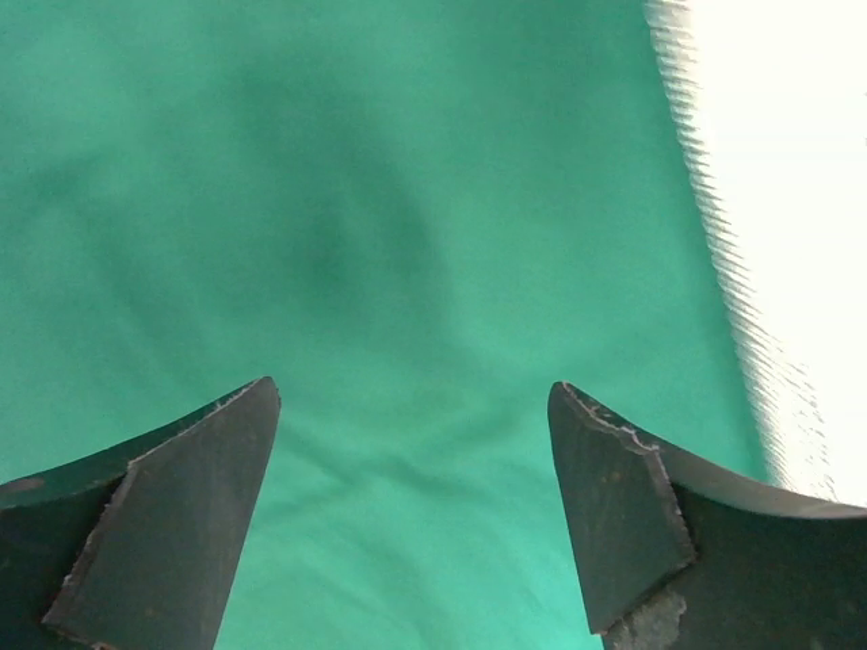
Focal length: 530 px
Q1. Determine how far the end effector tips are from the green cloth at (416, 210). Tell me briefly.
A1. Close to 9.6 centimeters.

